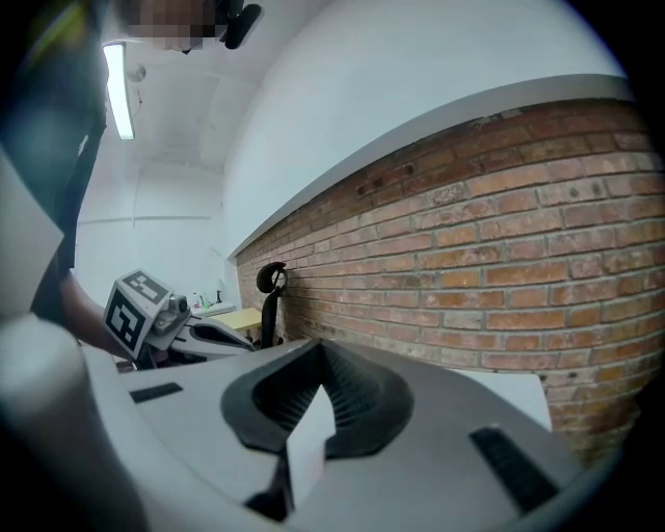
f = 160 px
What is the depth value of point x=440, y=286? around 37.9 centimeters
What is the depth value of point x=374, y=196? around 50.2 centimeters
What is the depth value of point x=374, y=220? around 51.1 centimeters
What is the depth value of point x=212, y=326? around 19.4 centimeters
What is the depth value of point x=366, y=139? around 35.7 centimeters
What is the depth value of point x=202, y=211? around 179.0 centimeters
